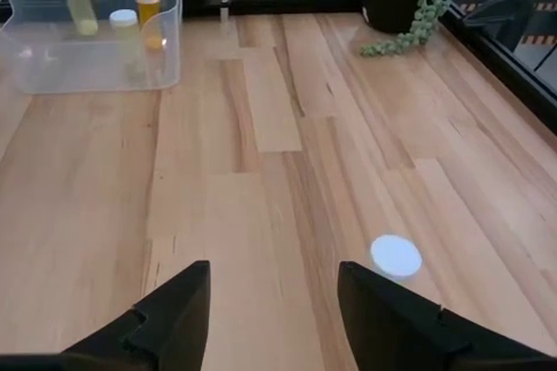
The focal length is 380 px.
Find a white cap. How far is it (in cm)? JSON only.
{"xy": [393, 253], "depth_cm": 19.8}
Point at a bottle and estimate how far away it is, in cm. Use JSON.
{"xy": [87, 30], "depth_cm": 49.4}
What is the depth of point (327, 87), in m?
0.42
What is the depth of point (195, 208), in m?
0.30
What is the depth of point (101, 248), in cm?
27.3
